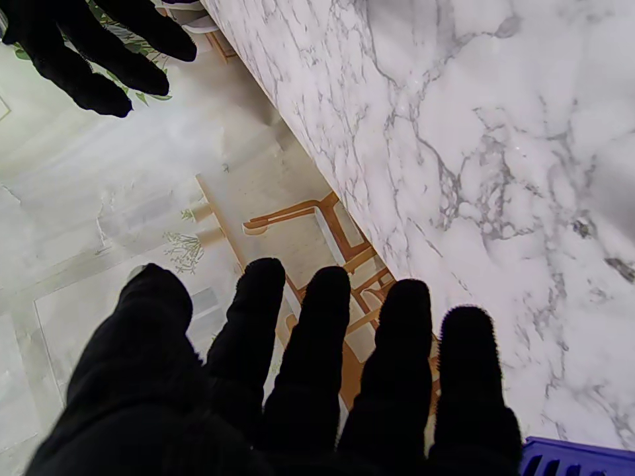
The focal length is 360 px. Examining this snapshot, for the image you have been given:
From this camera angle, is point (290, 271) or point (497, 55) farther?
point (290, 271)

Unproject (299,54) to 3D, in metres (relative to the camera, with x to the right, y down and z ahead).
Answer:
(-0.021, -0.204, 0.411)

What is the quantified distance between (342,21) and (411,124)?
0.10m

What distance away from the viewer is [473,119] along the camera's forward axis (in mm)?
220

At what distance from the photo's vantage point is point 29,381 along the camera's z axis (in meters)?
0.54

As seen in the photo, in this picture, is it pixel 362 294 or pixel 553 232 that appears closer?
pixel 553 232

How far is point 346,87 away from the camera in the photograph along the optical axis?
34.8 cm

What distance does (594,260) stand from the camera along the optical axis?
0.19m

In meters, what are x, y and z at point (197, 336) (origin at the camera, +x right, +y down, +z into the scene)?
(-0.211, 0.174, 0.611)

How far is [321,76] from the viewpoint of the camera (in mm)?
391

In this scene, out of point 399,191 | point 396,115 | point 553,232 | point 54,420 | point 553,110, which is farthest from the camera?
point 54,420

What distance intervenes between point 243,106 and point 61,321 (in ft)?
1.69

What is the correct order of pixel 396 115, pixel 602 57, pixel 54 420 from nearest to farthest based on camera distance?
pixel 602 57 < pixel 396 115 < pixel 54 420

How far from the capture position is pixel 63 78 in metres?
0.20

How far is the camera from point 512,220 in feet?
0.76

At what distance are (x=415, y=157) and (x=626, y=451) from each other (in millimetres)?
234

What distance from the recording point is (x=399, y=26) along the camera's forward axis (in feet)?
0.79

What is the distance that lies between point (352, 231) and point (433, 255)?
1.133 ft

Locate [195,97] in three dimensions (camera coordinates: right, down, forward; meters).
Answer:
(-0.241, -0.276, 0.701)

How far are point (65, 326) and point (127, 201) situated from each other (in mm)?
258

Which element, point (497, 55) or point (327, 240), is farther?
point (327, 240)

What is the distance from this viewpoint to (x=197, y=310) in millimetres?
628

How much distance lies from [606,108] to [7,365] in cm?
78.7
